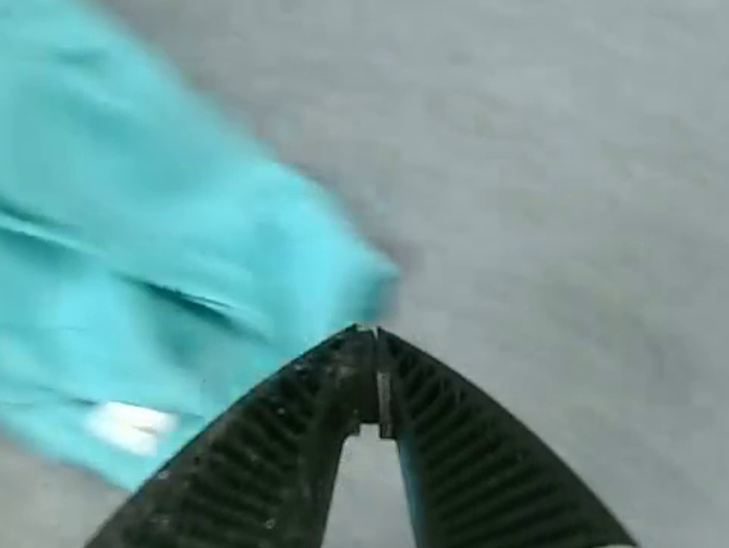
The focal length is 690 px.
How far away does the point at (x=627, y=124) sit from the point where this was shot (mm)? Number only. 274
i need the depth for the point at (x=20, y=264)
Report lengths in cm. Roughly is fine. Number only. 23
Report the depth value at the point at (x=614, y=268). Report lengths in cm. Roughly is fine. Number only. 28
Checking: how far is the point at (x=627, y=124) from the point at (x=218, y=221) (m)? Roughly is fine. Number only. 0.17
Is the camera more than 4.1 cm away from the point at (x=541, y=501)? yes
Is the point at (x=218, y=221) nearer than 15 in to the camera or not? yes
